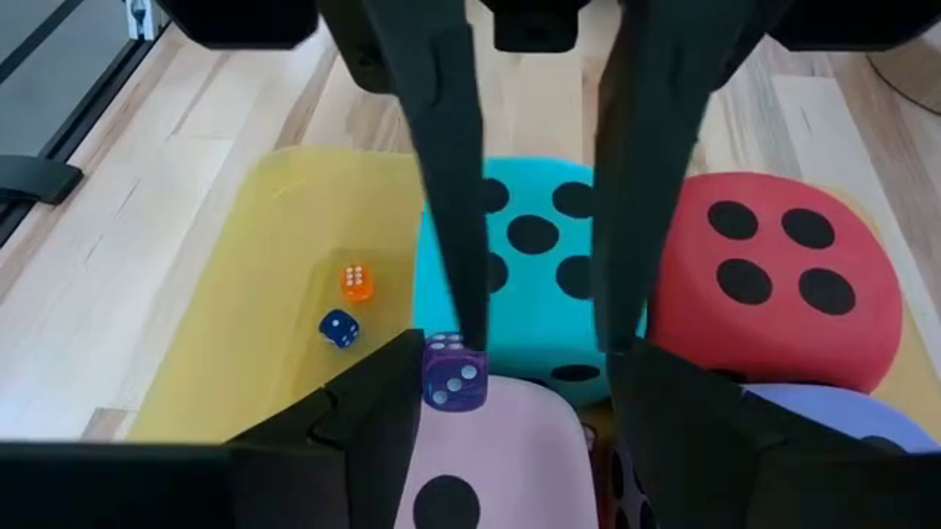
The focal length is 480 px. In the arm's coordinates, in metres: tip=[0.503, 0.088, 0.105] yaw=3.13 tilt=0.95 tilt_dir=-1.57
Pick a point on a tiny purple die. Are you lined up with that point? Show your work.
Tiny purple die: pixel (452, 365)
Spot straight below the gripper: (510, 395)
Error right in the image ≈ -0.015 m
Error up in the image ≈ -0.005 m, after correcting for the viewing angle (in raw pixels, the point is above the landing spot)
Image right, in the arm's axes = (cos(yaw), sin(yaw)) = (cos(3.13), sin(3.13)) = (-1.000, 0.012)
Image up, in the arm's axes = (-sin(yaw), cos(yaw)) = (-0.012, -1.000)
Move = error right · image right + error up · image up = -0.015 · (-1.000, 0.012) + (-0.005) · (-0.012, -1.000) = (0.015, 0.005) m
Target = tip + move = (0.503, 0.088) + (0.015, 0.005) = (0.518, 0.093) m
Distance to move = √(0.015² + 0.005²) = 0.016 m
Lined up (within 0.02 m)? 0.016 < 0.02, so yes
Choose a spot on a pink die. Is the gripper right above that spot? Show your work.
Pink die: pixel (502, 468)
Spot straight below the gripper: (510, 395)
Error right in the image ≈ -0.004 m
Error up in the image ≈ -0.019 m
Image right, in the arm's axes = (cos(yaw), sin(yaw)) = (cos(3.13), sin(3.13)) = (-1.000, 0.012)
Image up, in the arm's axes = (-sin(yaw), cos(yaw)) = (-0.012, -1.000)
Move = error right · image right + error up · image up = -0.004 · (-1.000, 0.012) + (-0.019) · (-0.012, -1.000) = (0.004, 0.019) m
Target = tip + move = (0.503, 0.088) + (0.004, 0.019) = (0.507, 0.107) m
Distance to move = √(0.004² + 0.019²) = 0.019 m
Lined up (within 0.02 m)? 0.019 < 0.02, so yes
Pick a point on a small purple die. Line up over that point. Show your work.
Small purple die: pixel (338, 324)
Spot straight below the gripper: (510, 395)
Error right in the image ≈ -0.075 m
Error up in the image ≈ 0.056 m
Image right, in the arm's axes = (cos(yaw), sin(yaw)) = (cos(3.13), sin(3.13)) = (-1.000, 0.012)
Image up, in the arm's axes = (-sin(yaw), cos(yaw)) = (-0.012, -1.000)
Move = error right · image right + error up · image up = -0.075 · (-1.000, 0.012) + 0.056 · (-0.012, -1.000) = (0.074, -0.057) m
Target = tip + move = (0.503, 0.088) + (0.074, -0.057) = (0.577, 0.031) m
Distance to move = √(0.074² + (-0.057)²) = 0.093 m
Already lined up (within 0.02 m)? 0.093 ≥ 0.02, so no
